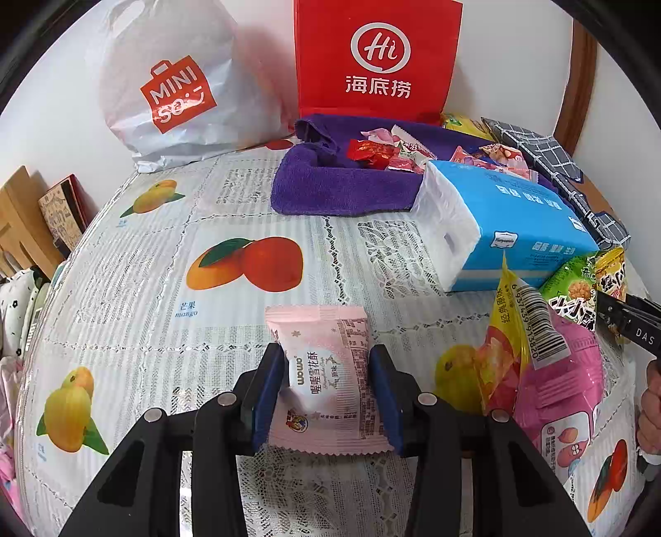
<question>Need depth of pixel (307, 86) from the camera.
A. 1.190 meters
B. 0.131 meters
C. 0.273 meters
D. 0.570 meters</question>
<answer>C</answer>
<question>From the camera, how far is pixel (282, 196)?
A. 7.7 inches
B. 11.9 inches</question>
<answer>A</answer>
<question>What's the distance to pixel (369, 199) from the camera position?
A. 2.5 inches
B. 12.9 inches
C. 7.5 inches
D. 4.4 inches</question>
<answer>C</answer>
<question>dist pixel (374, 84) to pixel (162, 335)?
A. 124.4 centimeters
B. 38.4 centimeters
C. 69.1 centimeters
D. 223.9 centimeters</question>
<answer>B</answer>
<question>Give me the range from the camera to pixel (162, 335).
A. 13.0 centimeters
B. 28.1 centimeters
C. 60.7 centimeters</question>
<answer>A</answer>
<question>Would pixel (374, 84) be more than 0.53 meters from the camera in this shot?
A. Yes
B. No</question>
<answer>B</answer>
